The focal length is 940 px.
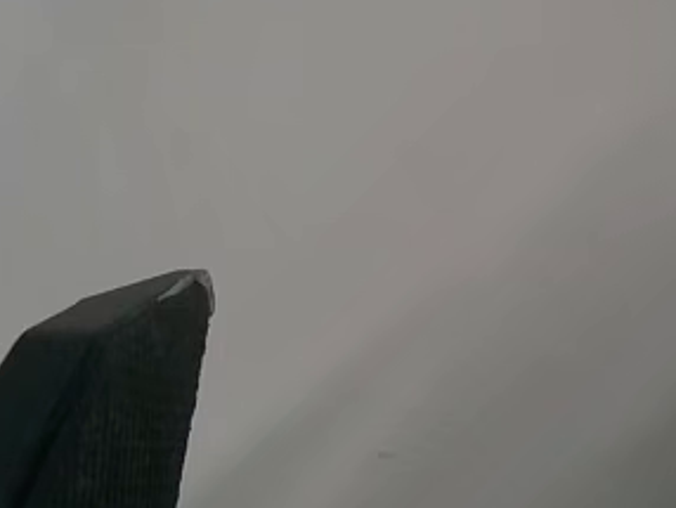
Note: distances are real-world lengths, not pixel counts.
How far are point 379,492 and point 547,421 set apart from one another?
0.031 meters

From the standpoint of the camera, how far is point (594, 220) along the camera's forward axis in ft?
0.570

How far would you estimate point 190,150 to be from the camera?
0.678 ft

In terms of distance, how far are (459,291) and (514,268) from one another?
0.037 ft

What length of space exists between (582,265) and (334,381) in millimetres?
50

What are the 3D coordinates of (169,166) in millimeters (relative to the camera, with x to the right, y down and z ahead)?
(-36, -19, 206)

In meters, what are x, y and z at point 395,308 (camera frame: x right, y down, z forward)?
(0.011, 0.010, 0.176)

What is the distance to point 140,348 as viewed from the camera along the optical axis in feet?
0.280

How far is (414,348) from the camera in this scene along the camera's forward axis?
171 mm

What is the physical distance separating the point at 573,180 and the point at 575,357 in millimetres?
38

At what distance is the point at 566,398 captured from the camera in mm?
158

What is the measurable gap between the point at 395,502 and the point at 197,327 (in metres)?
0.068

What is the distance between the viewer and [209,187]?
20.0 cm

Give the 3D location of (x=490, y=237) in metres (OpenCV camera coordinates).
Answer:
(0.029, -0.003, 0.178)

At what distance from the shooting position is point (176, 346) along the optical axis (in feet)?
0.317

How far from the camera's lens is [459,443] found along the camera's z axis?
16.1 centimetres

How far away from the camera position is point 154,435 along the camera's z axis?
89mm
